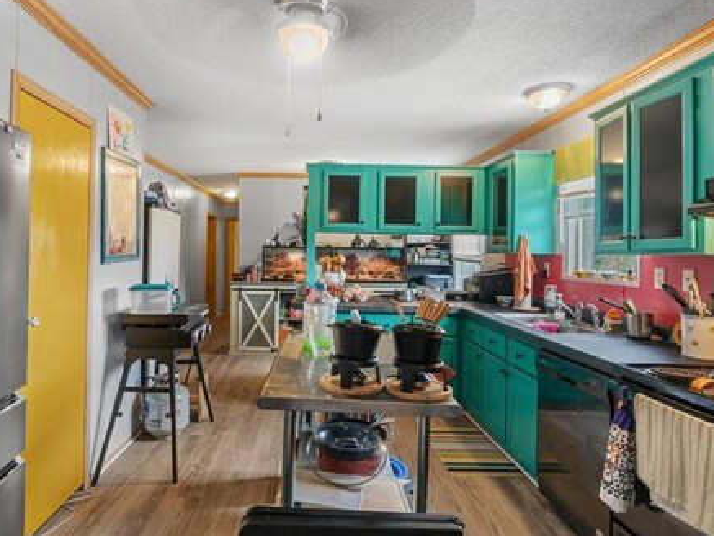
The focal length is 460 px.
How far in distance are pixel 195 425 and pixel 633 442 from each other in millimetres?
2861

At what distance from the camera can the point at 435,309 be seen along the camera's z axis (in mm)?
1630

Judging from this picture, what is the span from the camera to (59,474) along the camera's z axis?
2244mm

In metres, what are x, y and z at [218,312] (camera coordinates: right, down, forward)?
(-2.88, 0.91, 9.24)

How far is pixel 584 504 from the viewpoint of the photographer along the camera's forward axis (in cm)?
231

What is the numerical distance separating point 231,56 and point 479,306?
2873 mm

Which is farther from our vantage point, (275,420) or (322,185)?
(322,185)

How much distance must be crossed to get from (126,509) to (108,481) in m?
0.35

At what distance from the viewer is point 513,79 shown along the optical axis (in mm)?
3000

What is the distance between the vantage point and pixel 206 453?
3.05 meters

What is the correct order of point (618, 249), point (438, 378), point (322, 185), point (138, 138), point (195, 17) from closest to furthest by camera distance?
1. point (438, 378)
2. point (195, 17)
3. point (618, 249)
4. point (138, 138)
5. point (322, 185)

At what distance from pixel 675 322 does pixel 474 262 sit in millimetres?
3233

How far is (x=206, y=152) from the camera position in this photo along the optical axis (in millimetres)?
5260

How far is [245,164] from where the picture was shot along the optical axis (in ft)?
19.8

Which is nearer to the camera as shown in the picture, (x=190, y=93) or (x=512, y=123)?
(x=190, y=93)

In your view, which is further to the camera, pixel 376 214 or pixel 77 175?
pixel 376 214

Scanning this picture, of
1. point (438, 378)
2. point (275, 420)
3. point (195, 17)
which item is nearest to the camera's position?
point (438, 378)

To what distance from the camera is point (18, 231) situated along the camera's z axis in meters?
1.42

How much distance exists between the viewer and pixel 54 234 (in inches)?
82.0

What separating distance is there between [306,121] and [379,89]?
1.05 m

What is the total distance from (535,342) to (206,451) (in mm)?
2204

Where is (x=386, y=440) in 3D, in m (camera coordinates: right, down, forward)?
(0.13, 0.85, 2.34)

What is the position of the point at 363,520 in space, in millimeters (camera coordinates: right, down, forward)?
(8, 508, 960)
